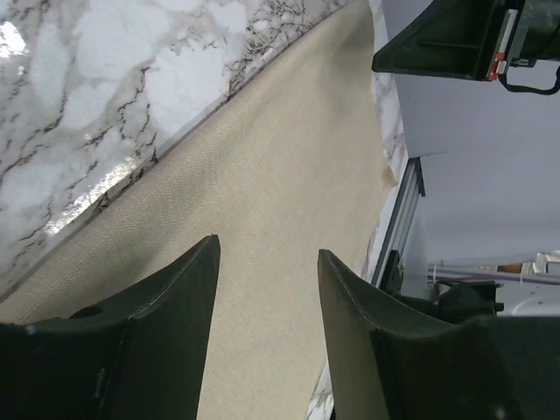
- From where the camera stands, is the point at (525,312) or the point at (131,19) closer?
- Comparing how far the point at (525,312) and the point at (131,19) are from the camera, the nearer is the point at (131,19).
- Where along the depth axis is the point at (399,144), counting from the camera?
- The point at (399,144) sits 55.2 cm from the camera.
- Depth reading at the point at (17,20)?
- The point at (17,20) sits 11.5 cm from the camera.
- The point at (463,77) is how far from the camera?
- The camera sees the point at (463,77) at a depth of 27.8 cm.
